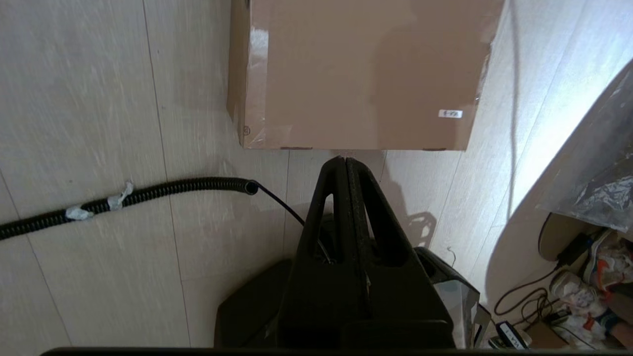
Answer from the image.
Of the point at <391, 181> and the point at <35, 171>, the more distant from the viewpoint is the point at <391, 181>.
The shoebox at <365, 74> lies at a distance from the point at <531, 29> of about 41.9 cm.
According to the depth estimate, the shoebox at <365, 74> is 39.7 cm from the camera.
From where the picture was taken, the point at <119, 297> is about 59.1 cm away.
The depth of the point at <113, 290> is 58.0 cm.
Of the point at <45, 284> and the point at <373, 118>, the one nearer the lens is the point at <373, 118>.
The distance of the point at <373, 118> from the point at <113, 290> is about 54.9 cm.
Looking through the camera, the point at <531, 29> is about 59.0 cm away.
